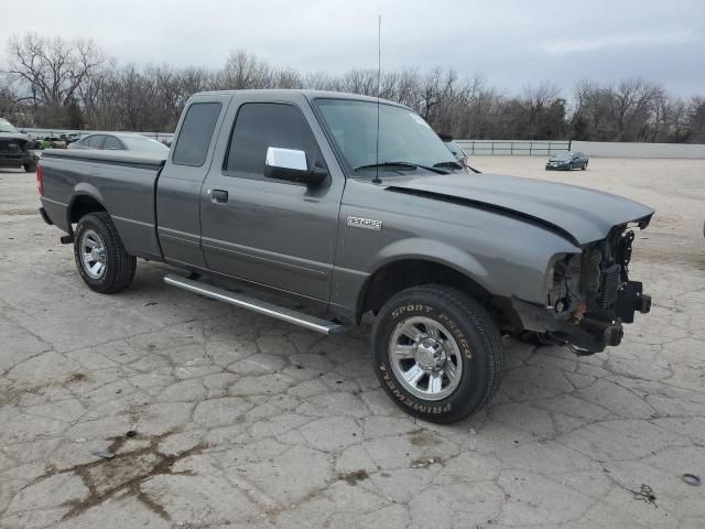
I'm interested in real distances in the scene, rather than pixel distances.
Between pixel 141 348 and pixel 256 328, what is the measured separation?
0.98m

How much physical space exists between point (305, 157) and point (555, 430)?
2.30 m

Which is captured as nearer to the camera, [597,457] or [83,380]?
[597,457]

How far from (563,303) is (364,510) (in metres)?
1.58

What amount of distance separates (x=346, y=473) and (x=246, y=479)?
0.51 metres

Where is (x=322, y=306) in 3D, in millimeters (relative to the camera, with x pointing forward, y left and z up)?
(4137, 211, -296)

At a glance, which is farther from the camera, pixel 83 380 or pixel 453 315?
pixel 83 380

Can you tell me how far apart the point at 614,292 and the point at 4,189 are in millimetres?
16262

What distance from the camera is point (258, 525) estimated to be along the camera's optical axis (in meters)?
2.65

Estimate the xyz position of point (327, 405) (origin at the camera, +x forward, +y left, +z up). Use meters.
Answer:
(3.84, 0.16, -0.91)

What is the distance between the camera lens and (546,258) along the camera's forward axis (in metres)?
3.03

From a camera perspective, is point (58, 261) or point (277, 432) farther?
point (58, 261)

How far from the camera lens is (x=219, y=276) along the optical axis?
189 inches

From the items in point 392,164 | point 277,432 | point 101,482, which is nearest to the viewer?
point 101,482

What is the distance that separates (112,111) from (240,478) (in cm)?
6966

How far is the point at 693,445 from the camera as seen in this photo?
3.46 m

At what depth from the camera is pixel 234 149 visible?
4582 mm

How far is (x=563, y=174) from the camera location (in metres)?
35.4

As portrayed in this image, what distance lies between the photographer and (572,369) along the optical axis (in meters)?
4.57

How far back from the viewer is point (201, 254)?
4.82m

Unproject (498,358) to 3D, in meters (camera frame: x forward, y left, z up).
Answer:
(3.30, -0.81, -0.53)

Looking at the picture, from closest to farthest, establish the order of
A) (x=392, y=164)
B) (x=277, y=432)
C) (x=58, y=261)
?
(x=277, y=432) → (x=392, y=164) → (x=58, y=261)

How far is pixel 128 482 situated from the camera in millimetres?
2928
